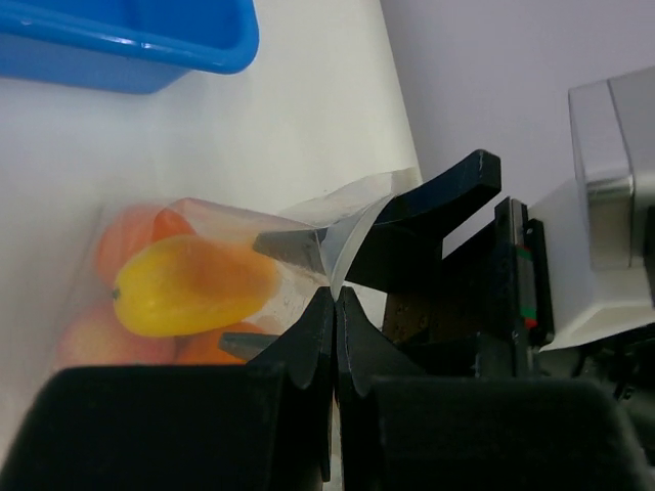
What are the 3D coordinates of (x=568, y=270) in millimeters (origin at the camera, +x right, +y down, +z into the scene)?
(74, 8, 125)

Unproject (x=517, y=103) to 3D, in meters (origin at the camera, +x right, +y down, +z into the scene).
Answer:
(0.281, -0.217, 0.603)

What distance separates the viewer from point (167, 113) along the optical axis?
38.6cm

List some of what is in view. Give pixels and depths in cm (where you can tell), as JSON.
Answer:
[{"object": "yellow fruit", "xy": [189, 285], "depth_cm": 25.4}, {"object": "bag", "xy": [234, 220]}]

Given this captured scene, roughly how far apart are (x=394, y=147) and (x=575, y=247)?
1.797 feet

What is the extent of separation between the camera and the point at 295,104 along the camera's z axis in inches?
19.98

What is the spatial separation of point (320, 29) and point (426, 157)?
0.283 metres

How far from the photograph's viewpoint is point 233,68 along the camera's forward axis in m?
0.299

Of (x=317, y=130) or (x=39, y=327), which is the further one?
(x=317, y=130)

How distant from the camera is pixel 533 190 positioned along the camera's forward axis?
60.7 centimetres

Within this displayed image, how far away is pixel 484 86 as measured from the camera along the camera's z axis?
63.1 cm

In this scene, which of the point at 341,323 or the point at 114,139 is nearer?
the point at 341,323

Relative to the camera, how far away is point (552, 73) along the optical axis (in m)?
0.565

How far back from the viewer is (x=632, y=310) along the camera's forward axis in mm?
109

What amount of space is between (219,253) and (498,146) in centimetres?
52.4

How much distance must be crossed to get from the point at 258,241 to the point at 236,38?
0.189m

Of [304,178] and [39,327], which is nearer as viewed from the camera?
[39,327]

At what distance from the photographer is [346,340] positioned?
9.4 centimetres
